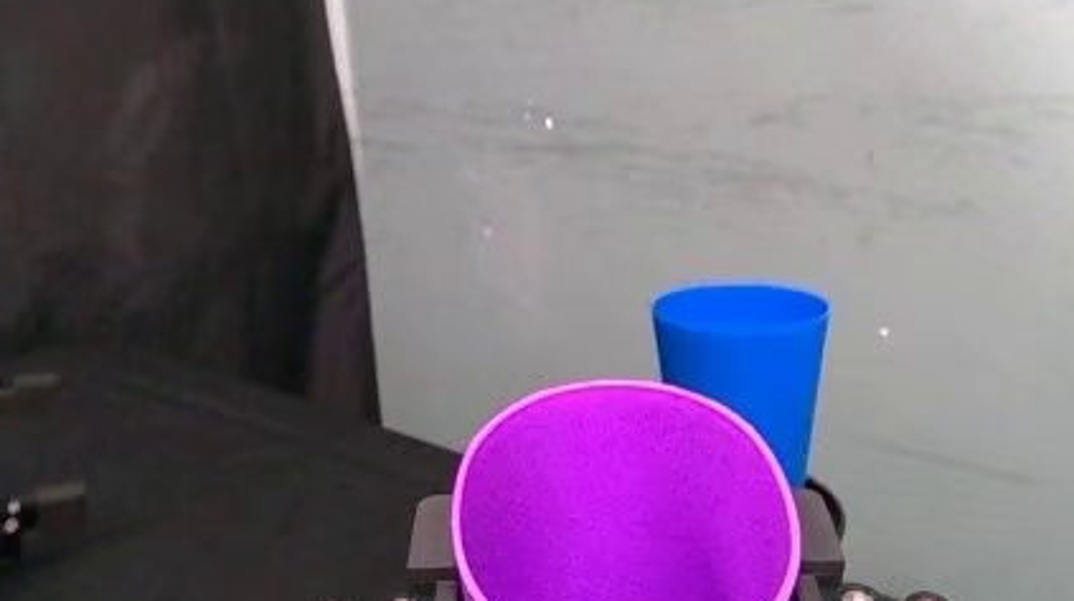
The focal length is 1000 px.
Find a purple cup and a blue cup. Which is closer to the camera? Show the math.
Purple cup: at (625, 554), depth ≈ 17.4 cm
Blue cup: at (745, 371), depth ≈ 33.1 cm
Compare the depths: 17.4 < 33.1
Closer: purple cup
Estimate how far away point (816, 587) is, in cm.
14.6
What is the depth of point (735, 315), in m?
0.387
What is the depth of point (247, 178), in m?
1.026
